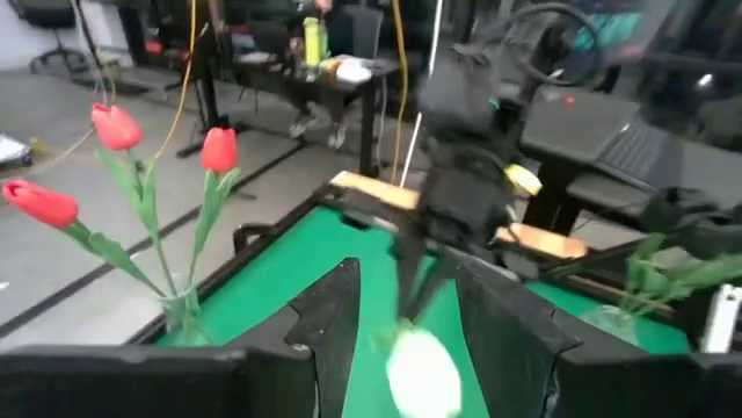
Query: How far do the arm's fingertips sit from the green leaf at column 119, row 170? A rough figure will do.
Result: 428 mm.
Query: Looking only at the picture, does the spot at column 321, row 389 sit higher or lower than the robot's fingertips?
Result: Lower.
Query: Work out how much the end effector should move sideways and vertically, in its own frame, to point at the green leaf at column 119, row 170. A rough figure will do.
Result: 294 mm to the left, 41 mm down.
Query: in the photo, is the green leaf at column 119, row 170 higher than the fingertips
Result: Yes.
